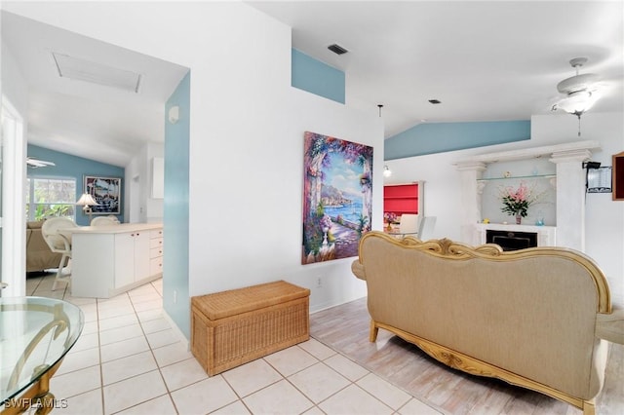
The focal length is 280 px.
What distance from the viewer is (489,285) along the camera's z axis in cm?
176

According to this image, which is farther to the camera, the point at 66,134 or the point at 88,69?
the point at 66,134

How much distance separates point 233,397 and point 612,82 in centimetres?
524

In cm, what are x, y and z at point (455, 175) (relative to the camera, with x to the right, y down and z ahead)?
(324, -71, 623)

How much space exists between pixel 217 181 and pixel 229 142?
1.26 ft

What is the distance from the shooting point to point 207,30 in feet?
8.07

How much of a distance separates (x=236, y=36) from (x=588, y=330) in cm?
336

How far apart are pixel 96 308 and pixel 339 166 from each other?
11.2 ft

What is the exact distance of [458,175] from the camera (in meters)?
6.16

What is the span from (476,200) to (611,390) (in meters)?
4.35

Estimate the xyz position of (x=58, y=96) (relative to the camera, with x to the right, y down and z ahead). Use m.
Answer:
(-3.56, -1.55, 3.88)

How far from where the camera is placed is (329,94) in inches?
148

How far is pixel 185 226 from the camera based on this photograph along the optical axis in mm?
2439

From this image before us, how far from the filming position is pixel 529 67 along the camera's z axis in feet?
10.7

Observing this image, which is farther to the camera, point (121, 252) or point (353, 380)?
point (121, 252)

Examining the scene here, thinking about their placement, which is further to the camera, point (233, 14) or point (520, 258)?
point (233, 14)

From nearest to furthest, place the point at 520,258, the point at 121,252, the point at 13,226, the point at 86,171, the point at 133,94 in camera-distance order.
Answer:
1. the point at 520,258
2. the point at 13,226
3. the point at 133,94
4. the point at 121,252
5. the point at 86,171

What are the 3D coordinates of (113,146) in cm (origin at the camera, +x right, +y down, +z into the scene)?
(-479, -147, 668)

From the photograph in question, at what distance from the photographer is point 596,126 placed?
4.50 meters

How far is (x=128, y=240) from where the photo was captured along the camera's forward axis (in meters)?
3.99

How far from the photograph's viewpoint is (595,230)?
14.7 ft

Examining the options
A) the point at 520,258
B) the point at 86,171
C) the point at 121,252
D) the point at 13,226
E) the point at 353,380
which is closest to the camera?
the point at 520,258

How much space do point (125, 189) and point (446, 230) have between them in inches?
398
